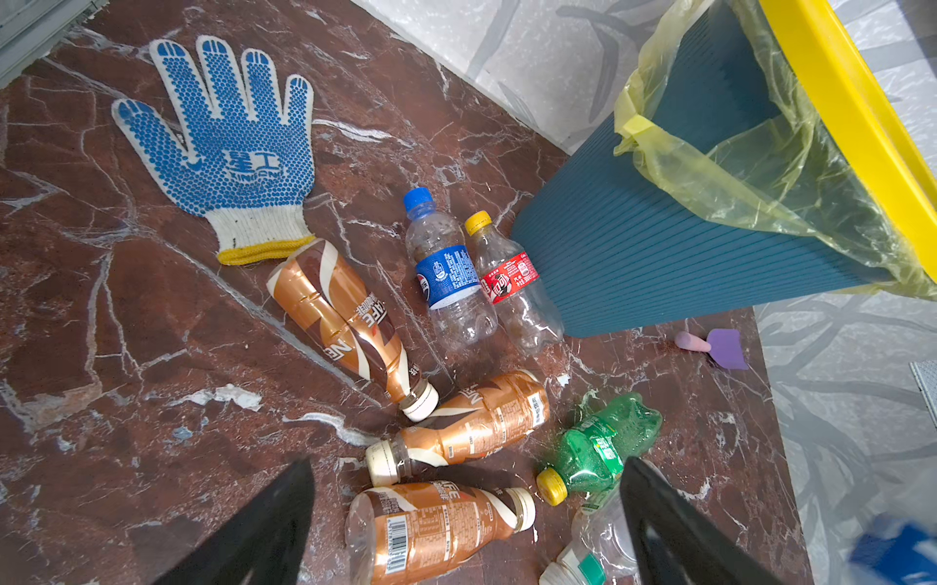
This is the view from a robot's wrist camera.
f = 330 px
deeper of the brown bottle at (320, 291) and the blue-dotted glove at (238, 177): blue-dotted glove
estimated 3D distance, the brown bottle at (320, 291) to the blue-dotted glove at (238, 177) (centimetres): 14
